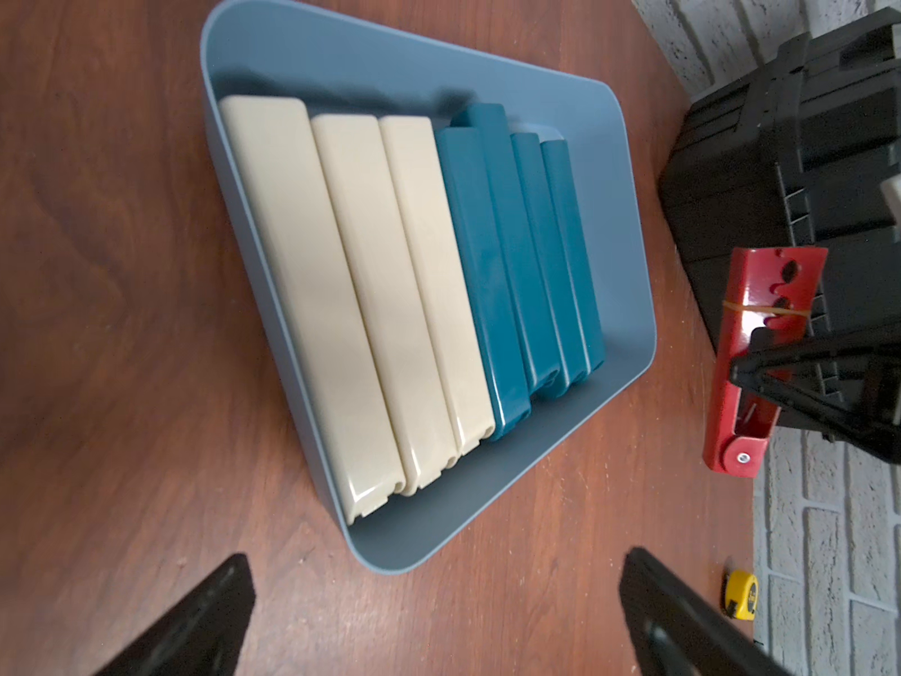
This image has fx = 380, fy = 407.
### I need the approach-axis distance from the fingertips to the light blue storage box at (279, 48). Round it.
approx. 10 cm

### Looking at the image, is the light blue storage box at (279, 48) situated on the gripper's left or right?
left

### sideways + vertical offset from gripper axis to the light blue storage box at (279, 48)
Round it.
left: 6 cm, then up: 12 cm

